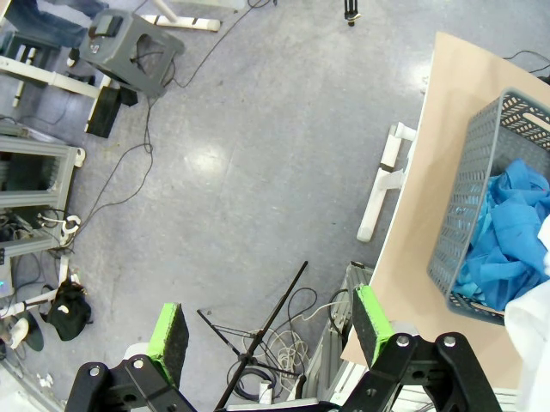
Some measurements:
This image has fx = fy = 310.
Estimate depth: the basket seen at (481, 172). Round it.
33 cm
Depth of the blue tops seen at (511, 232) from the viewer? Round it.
28 cm
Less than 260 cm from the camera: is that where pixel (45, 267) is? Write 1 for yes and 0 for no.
1
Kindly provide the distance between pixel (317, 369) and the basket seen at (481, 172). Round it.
83 cm
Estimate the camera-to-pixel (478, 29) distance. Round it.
114 cm
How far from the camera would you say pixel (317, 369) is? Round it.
91 cm
